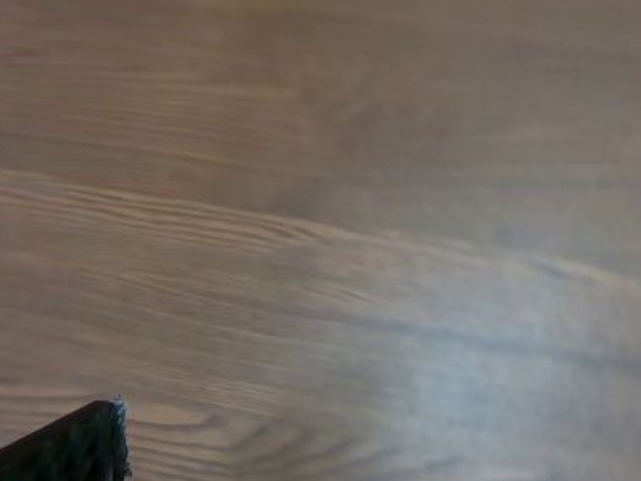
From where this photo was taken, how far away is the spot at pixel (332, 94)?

That's 496 millimetres.

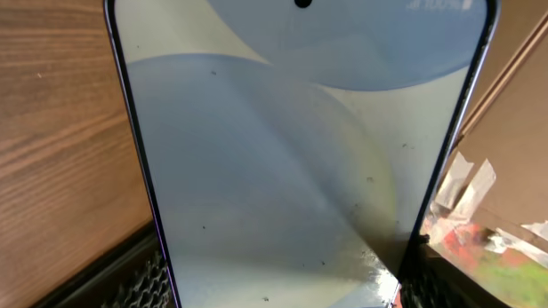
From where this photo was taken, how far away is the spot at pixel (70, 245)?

That's 306 millimetres.

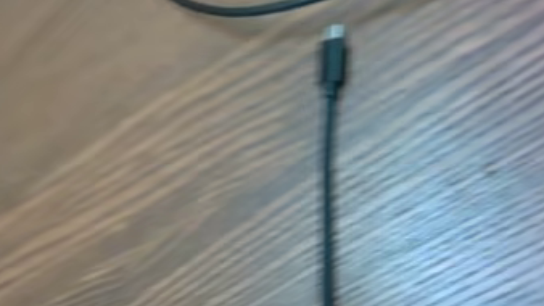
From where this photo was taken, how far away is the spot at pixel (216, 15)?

That's 264 millimetres.

